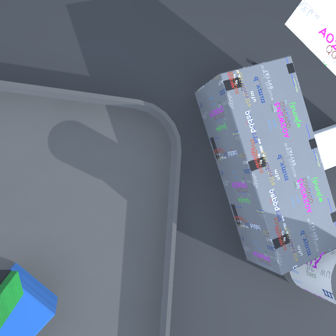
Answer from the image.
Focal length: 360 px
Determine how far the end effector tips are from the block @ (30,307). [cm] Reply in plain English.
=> From the end effector fingertips to the block @ (30,307) it is 19cm.
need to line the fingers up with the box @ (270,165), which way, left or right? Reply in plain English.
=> The lateral correction needed for the box @ (270,165) is to the right.
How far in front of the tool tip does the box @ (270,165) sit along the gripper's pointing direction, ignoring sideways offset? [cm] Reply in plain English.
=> Along the tool axis, the box @ (270,165) sits beyond the tool tip by 18cm.
